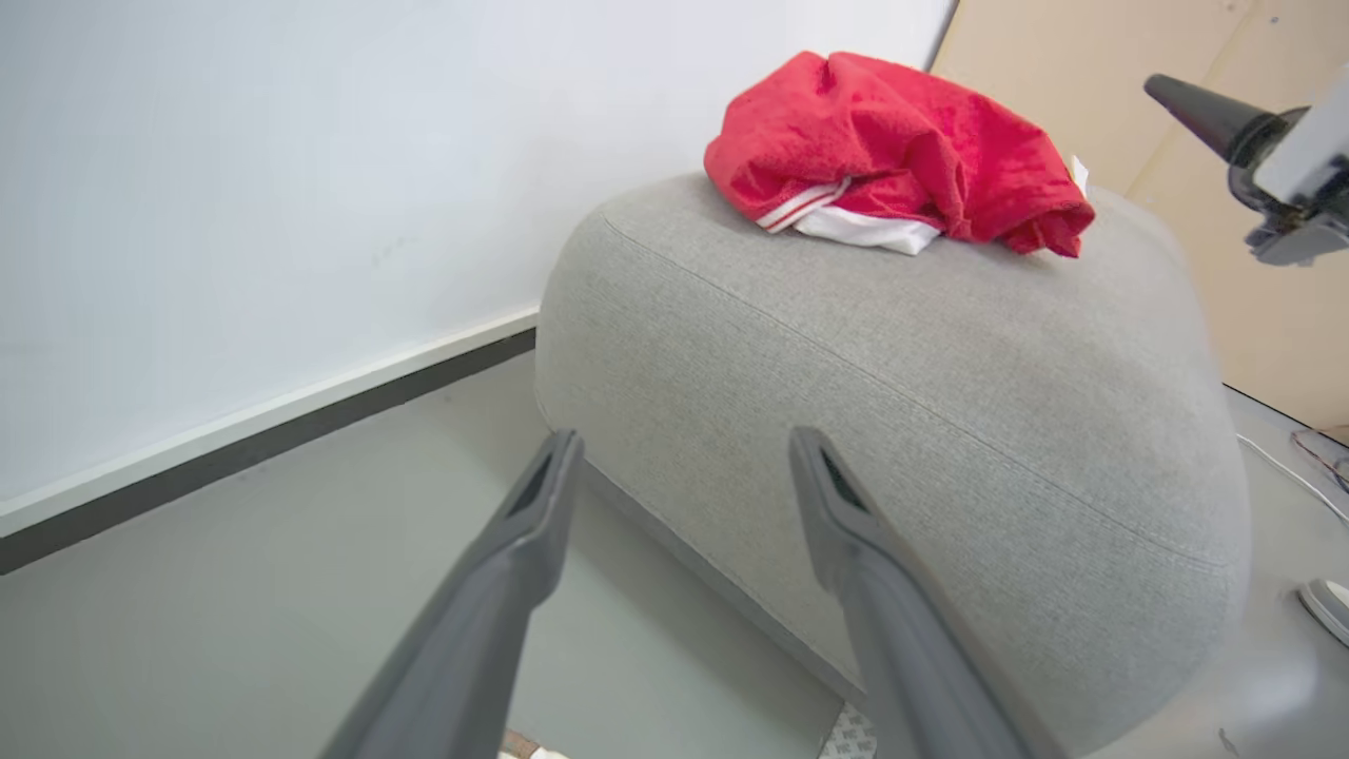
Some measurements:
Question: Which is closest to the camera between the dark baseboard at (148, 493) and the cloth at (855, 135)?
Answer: cloth

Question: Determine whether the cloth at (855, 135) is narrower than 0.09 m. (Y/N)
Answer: N

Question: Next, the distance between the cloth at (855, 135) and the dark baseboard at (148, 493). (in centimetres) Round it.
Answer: 71

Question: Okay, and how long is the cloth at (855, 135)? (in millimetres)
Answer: 262

